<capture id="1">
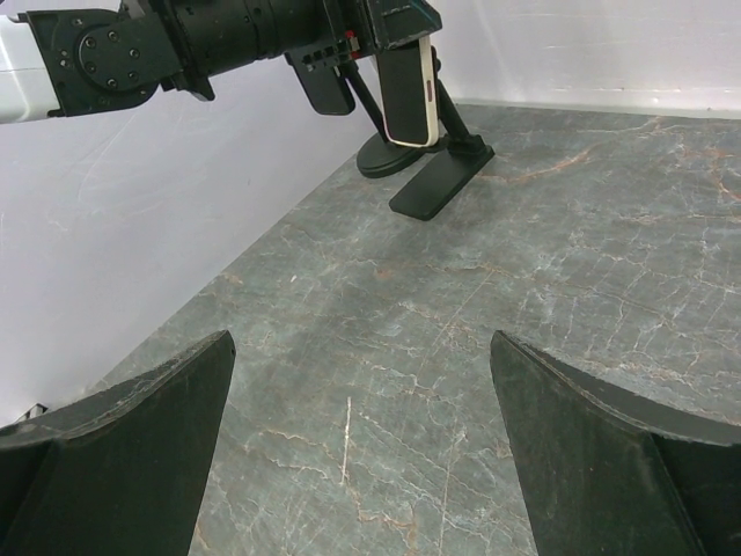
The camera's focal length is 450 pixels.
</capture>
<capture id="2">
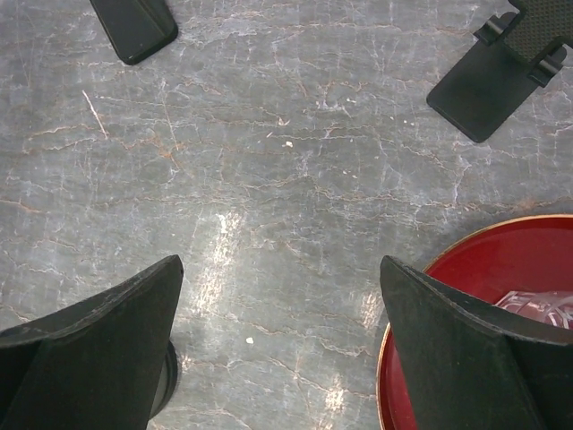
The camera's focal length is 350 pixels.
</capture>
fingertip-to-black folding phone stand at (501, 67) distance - 316 mm
